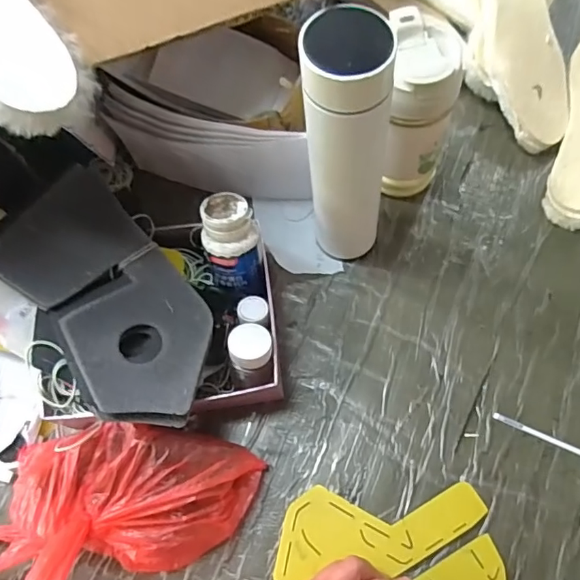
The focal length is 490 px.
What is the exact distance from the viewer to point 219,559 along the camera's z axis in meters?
0.416

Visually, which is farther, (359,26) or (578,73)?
(578,73)

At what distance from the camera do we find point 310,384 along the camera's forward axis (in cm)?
47.7

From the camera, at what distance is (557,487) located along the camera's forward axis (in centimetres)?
40.7

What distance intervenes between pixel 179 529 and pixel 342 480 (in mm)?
147

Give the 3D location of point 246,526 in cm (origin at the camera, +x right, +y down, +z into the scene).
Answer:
(-3.9, 21.5, 42.6)

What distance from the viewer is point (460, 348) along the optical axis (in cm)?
47.4

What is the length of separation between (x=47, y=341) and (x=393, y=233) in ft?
1.130

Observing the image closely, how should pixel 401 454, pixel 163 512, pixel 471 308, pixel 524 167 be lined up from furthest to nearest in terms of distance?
pixel 524 167
pixel 471 308
pixel 401 454
pixel 163 512

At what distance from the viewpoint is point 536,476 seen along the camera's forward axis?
0.413 m

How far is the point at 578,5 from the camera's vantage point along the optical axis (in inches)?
24.46

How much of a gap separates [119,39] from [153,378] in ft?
0.825

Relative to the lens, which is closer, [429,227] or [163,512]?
[163,512]

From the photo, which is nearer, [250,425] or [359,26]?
[359,26]

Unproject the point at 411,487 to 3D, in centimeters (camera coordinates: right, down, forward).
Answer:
(11.3, 18.3, 42.4)

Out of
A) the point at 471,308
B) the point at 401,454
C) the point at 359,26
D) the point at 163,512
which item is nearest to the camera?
the point at 359,26

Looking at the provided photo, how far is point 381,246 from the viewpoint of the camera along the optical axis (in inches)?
21.01

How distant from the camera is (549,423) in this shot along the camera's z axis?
1.414ft

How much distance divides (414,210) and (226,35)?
25.1cm

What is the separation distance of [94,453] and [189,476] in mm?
82

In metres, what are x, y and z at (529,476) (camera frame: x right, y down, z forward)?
(0.222, 0.173, 0.414)

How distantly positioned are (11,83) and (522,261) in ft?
1.489

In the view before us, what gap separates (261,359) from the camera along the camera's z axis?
427 millimetres
